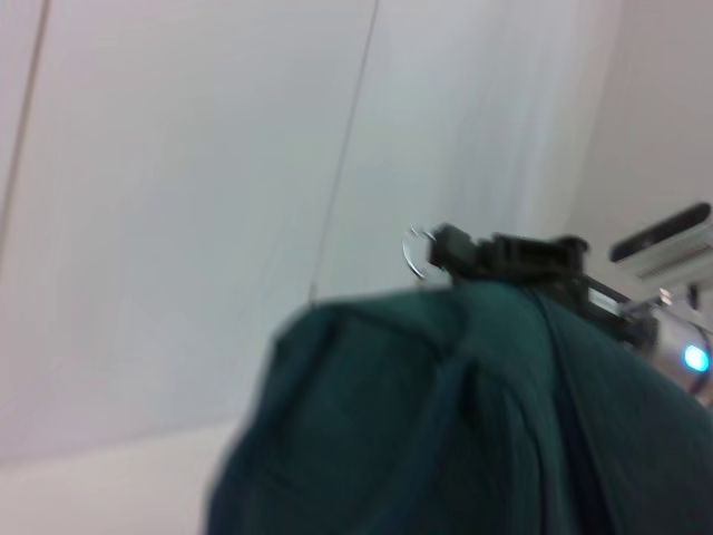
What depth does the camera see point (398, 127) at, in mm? 807 millimetres
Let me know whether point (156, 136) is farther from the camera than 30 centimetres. yes
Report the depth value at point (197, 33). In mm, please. 514 millimetres
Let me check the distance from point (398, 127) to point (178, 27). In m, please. 0.359 metres
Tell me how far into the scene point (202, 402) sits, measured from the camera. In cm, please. 62.1 centimetres
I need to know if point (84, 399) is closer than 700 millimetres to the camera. yes
